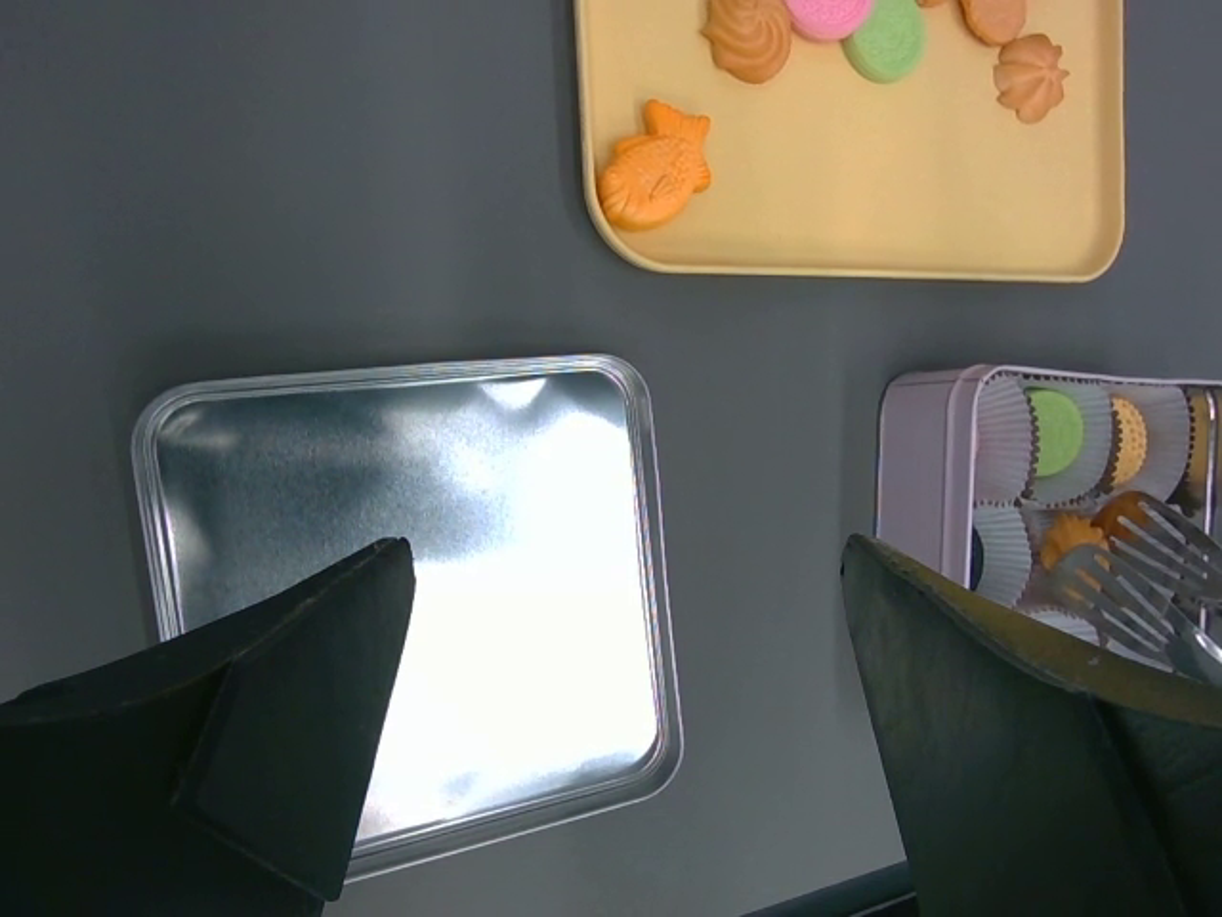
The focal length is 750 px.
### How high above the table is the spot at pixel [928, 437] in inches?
1.3

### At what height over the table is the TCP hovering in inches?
6.1

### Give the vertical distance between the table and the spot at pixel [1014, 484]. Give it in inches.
1.3

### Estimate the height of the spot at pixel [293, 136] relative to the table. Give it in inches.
0.0

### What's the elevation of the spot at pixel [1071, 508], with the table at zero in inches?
1.3

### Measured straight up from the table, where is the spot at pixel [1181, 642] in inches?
2.0

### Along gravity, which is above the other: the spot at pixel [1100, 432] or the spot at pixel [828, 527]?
spot at pixel [1100, 432]

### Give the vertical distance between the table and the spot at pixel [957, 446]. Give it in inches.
1.9

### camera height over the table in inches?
11.5

